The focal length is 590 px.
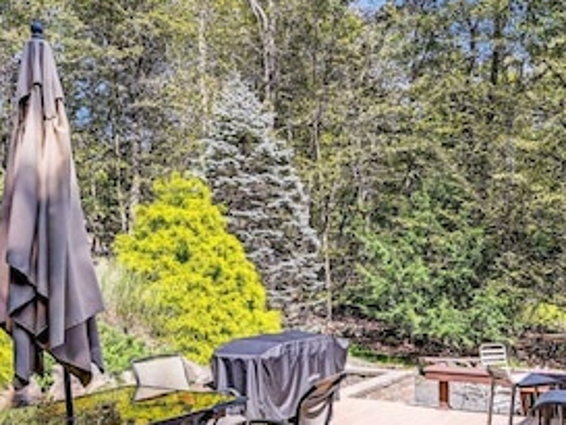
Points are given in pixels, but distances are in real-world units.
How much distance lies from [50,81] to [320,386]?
1904 millimetres

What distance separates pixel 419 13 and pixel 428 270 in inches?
229

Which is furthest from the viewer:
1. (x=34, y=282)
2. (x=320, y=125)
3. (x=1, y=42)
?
(x=320, y=125)

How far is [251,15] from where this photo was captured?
13.8m

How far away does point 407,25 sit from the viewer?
13131mm

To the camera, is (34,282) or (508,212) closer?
(34,282)

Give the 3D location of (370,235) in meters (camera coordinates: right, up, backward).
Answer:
(1.78, -0.51, -12.02)

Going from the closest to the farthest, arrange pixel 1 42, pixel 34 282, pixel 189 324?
pixel 34 282 → pixel 189 324 → pixel 1 42

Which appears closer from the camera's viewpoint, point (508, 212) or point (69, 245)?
point (69, 245)

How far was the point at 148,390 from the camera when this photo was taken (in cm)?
354

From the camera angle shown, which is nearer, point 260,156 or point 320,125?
point 260,156

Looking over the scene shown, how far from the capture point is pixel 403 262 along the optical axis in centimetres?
1143

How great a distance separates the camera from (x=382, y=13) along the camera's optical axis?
13.6m

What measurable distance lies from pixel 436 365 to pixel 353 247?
6.53 m

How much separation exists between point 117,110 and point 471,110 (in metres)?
7.70

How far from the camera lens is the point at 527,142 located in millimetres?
11006

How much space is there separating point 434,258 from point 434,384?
3523 millimetres

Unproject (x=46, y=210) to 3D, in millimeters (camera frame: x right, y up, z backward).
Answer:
(-1060, -2, -2656)

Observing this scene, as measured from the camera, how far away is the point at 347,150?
12805 millimetres

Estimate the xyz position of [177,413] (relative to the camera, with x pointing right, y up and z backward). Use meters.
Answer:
(-0.53, -1.01, -2.84)

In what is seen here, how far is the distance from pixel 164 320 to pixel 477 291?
663 centimetres

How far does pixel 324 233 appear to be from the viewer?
12894mm

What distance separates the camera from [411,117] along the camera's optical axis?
12.8 m
